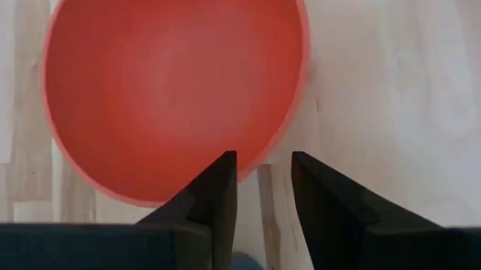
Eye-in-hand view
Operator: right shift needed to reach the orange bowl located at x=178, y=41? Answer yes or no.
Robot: no
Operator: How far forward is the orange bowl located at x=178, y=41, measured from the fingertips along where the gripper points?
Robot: 11.7 cm more.
